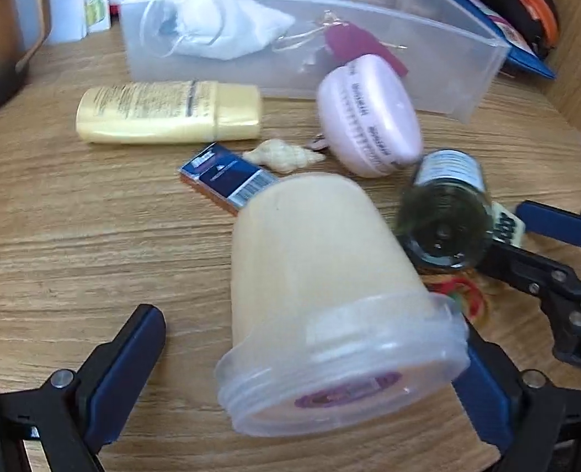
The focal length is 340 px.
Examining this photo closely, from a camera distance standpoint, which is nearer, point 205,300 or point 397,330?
point 397,330

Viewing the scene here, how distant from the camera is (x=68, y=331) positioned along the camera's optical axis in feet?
0.360

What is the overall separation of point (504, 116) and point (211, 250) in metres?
0.292

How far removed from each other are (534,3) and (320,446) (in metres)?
0.479

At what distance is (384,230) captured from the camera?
98 millimetres

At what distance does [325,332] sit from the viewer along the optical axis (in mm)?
67

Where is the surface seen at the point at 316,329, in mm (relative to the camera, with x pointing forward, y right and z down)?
(67, 5, 19)

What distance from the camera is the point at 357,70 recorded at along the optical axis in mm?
140

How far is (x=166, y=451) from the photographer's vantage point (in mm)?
94

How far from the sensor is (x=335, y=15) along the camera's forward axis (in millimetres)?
157

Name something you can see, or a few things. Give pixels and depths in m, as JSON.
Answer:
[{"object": "small blue box", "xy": [222, 180], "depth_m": 0.155}, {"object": "cream plastic jar", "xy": [325, 287], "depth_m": 0.077}, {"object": "yellow tube", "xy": [168, 112], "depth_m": 0.154}, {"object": "white pouch", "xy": [220, 22], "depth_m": 0.154}, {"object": "shell", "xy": [281, 155], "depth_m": 0.164}]

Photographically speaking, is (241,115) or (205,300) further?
(241,115)

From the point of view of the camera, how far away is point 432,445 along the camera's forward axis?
10.6cm

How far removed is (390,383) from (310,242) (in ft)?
0.135

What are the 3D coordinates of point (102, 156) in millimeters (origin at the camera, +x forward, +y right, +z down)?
(161, -103, -42)

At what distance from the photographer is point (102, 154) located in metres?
0.162

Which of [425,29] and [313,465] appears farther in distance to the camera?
[425,29]

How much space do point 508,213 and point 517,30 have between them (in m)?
0.317
